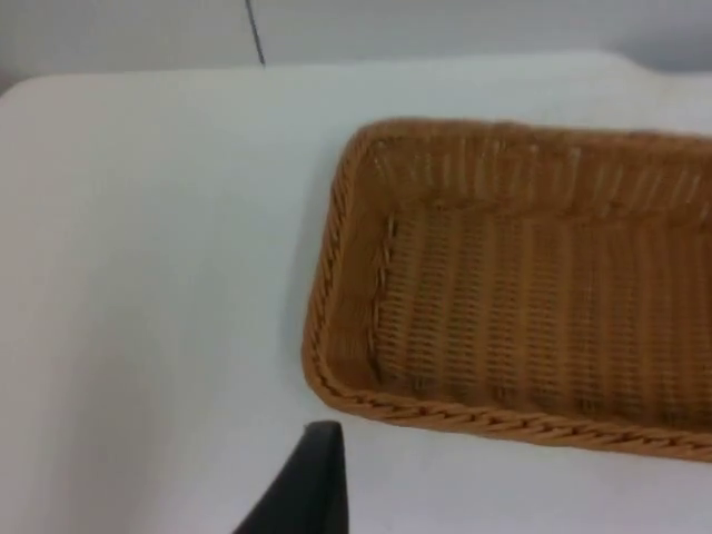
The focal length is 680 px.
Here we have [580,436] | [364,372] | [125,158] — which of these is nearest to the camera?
[580,436]

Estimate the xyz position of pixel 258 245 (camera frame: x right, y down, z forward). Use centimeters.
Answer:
(-7.0, -2.3, 46.7)

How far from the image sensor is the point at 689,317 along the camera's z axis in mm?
424

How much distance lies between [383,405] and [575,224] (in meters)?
0.195

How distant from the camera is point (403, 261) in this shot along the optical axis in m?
0.453

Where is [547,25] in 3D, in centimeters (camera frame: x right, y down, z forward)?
(14.2, -19.2, 52.0)

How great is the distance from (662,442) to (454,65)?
321 mm

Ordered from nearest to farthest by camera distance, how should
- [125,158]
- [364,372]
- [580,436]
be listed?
[580,436] → [364,372] → [125,158]

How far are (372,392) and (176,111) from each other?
28.8 centimetres

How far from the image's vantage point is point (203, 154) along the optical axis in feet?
1.656

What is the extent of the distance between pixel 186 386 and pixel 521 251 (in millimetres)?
231

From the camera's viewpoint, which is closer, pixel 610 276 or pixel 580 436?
pixel 580 436

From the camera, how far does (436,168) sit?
44.7 cm

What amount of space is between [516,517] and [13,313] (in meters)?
0.341

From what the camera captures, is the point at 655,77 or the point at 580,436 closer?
the point at 580,436

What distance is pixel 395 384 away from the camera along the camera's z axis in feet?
1.355

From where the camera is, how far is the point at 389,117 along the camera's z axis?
51.1cm

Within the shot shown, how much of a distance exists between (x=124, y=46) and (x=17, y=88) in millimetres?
93

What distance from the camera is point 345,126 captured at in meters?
0.510

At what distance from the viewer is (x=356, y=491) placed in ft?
1.279

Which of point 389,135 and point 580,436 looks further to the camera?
point 389,135

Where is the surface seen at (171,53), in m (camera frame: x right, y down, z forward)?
(-0.148, -0.177, 0.541)

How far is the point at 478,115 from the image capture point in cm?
50.7
